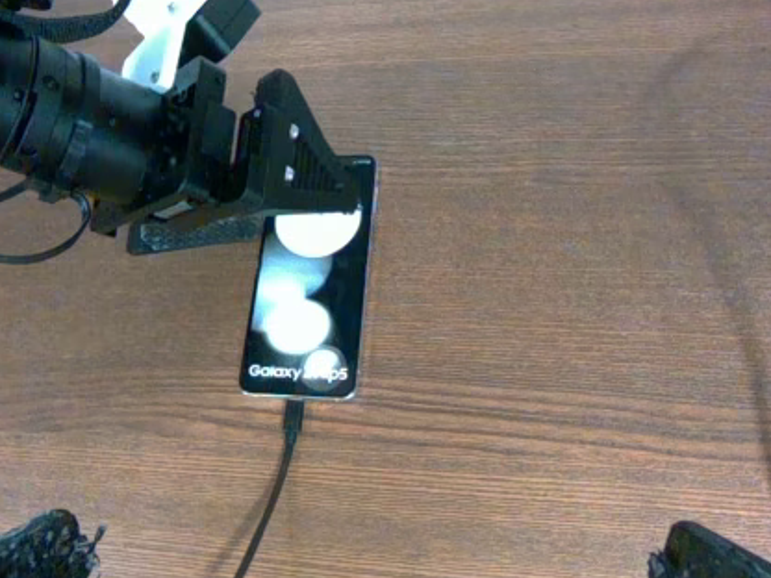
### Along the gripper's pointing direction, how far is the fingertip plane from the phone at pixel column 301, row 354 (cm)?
24.6 centimeters or so.

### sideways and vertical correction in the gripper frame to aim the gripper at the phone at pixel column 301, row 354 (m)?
The gripper should go 0.046 meters to the left and 0.093 meters down.

